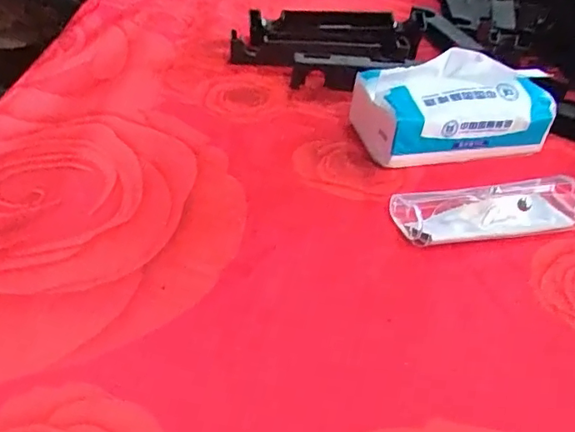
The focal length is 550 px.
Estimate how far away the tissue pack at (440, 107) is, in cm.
48.8
